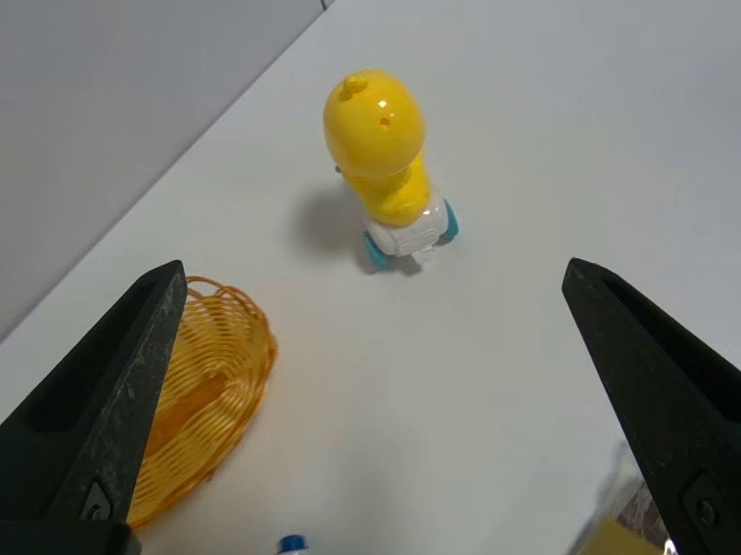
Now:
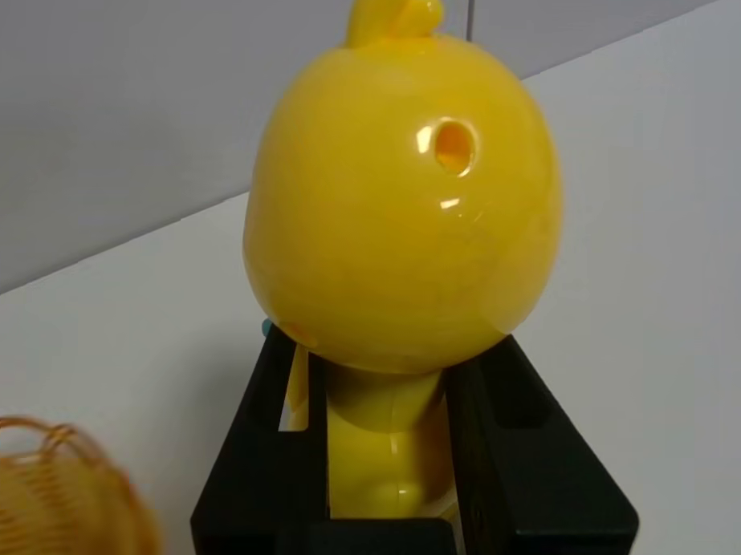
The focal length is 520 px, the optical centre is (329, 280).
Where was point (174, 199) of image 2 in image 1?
[160, 151]
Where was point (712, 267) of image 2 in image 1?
[520, 51]
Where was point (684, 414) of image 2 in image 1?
[522, 142]
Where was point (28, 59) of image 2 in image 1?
[42, 85]
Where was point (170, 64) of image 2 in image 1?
[127, 54]
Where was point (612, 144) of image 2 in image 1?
out of view
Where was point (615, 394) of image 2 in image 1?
[482, 148]
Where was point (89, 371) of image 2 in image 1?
hidden
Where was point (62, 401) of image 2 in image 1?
hidden
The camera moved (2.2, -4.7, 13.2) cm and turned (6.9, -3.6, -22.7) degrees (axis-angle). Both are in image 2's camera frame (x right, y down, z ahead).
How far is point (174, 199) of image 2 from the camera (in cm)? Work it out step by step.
Match in image 1: (160, 151)
Lens distortion: small
Without the rotation = (160, 151) rotated by (-6.9, 3.6, 22.7) degrees = (247, 170)
Parallax in x = 247 − 174 = 73 px
Pixels from centre = 247 − 329 = -82 px
Depth = (focal length × move right − pixels from centre × move ahead) / parallax = (520 × 2.2 − (-82) × 13.2) / 73 = (1144 − (-1082.4)) / 73 = 2226.4 / 73 = 30.5 cm
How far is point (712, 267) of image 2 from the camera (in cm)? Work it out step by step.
Match in image 1: (520, 51)
Lens distortion: small
Without the rotation = (520, 51) rotated by (-6.9, 3.6, 22.7) degrees = (612, 211)
Parallax in x = 612 − 712 = -100 px
Pixels from centre = 612 − 329 = 283 px
Depth = (focal length × move right − pixels from centre × move ahead) / parallax = (520 × 2.2 − 283 × 13.2) / (-100) = (1144 − 3735.6) / (-100) = -2591.6 / (-100) = 25.9 cm
